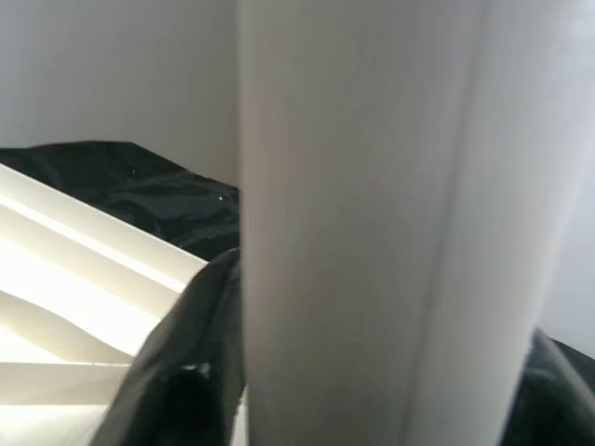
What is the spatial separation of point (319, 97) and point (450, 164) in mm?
21

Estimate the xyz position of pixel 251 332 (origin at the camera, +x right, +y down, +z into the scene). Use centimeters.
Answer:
(-0.8, 1.9, 6.3)

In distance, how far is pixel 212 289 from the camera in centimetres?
7.0

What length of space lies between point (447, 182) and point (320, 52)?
25 millimetres

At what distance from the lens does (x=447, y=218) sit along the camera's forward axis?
0.06m

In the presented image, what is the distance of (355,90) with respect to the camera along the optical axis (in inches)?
1.99

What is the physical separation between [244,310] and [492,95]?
50 millimetres

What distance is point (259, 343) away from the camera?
0.06 meters

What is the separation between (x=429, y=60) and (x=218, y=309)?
0.167 feet

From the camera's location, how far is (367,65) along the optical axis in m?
0.05

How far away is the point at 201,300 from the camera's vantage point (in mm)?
68

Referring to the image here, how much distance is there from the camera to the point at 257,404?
0.07 m

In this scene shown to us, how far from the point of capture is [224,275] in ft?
0.23

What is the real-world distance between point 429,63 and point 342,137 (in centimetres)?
1.5

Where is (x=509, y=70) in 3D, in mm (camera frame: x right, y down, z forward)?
(28, -20, 50)

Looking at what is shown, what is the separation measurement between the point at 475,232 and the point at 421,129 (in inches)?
0.71

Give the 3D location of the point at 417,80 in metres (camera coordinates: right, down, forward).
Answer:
(0.016, -0.018, 0.049)

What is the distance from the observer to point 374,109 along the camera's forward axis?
5.1 centimetres
